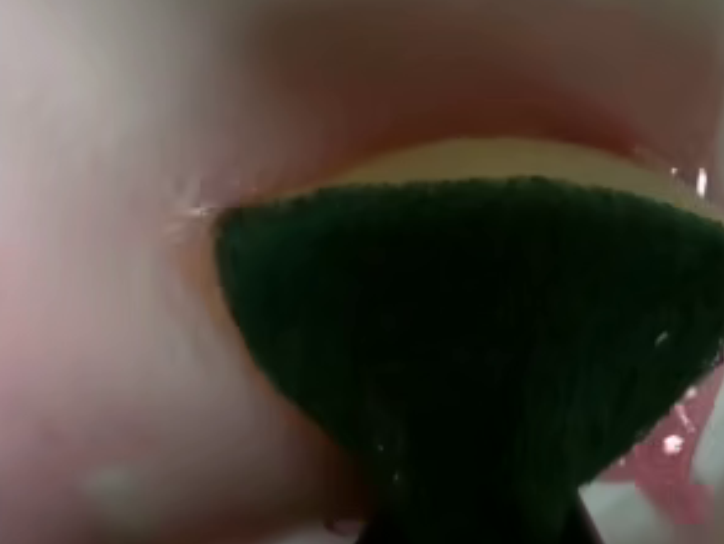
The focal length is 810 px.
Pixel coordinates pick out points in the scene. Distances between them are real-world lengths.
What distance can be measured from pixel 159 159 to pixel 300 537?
46 millimetres

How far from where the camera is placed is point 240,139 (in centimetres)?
8.1

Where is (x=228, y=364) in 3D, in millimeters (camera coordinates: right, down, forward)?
(-14, 10, 88)

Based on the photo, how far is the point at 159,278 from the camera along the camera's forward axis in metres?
0.09

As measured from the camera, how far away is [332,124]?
0.08 m

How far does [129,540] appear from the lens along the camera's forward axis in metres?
0.09

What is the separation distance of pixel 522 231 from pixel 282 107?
2.8cm

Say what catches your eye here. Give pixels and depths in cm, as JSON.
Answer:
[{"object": "sponge", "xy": [483, 352], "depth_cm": 7.1}]

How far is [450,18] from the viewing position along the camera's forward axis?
7.9 centimetres

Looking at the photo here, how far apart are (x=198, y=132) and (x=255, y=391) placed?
1.11 inches

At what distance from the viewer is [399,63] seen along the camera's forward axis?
8.0 cm

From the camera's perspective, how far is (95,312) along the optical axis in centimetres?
8.5

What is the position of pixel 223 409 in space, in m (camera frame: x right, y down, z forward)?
(-0.014, 0.015, 0.090)

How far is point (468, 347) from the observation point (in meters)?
0.07

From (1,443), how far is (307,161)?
4.1cm
